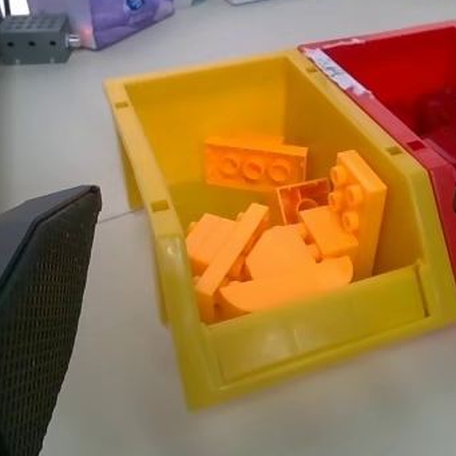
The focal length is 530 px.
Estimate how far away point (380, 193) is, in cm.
22.8
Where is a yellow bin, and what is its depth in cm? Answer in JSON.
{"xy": [276, 94], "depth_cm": 32.2}
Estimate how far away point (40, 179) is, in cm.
34.2
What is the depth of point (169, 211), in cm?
20.2
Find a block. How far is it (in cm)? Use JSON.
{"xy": [237, 163], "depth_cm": 31.6}
